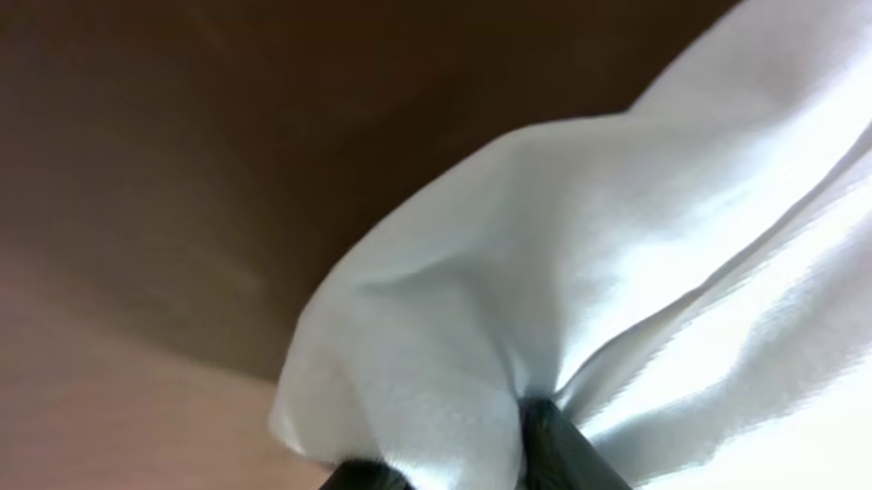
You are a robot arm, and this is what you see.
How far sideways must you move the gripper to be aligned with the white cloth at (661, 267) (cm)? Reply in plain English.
The TCP must translate sideways to align with the white cloth, by 3.2 cm to the right.

